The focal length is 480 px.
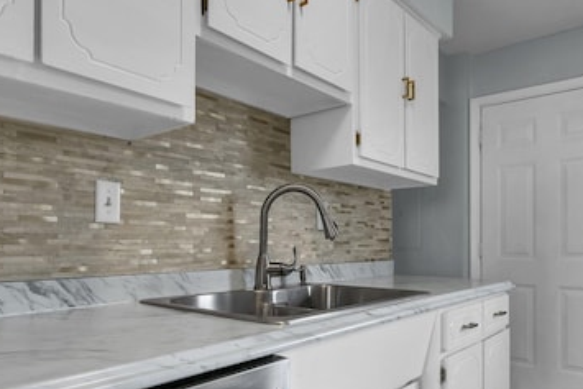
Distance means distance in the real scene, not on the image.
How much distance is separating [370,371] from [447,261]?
2209 millimetres

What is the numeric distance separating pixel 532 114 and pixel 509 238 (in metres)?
0.79

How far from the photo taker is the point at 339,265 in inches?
91.6

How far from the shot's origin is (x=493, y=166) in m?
3.28

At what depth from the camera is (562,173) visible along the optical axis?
119 inches

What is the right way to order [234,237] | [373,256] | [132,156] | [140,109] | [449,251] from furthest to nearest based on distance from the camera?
[449,251], [373,256], [234,237], [132,156], [140,109]

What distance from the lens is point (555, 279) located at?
2.99 metres

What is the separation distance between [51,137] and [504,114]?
286 centimetres

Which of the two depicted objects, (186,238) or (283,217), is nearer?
(186,238)

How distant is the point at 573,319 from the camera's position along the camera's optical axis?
2923mm

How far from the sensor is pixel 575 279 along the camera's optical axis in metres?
2.93

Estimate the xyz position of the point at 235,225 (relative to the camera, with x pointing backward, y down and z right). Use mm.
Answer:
(-1782, 121, -211)

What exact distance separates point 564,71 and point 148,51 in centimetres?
282

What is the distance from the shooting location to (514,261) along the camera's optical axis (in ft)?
10.3

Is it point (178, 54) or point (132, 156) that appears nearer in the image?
point (178, 54)

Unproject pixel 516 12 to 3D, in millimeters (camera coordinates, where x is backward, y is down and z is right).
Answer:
(-2886, -1006, 1251)

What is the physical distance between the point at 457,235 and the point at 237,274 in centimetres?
203

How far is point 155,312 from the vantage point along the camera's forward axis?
1187 mm

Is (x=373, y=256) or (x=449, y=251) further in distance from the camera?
(x=449, y=251)

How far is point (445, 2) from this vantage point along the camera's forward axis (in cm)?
251

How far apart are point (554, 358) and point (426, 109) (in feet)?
5.93

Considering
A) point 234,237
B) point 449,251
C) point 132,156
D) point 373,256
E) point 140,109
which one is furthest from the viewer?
point 449,251

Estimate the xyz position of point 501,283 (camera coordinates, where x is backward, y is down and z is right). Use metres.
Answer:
(-2.21, 0.41, 0.95)
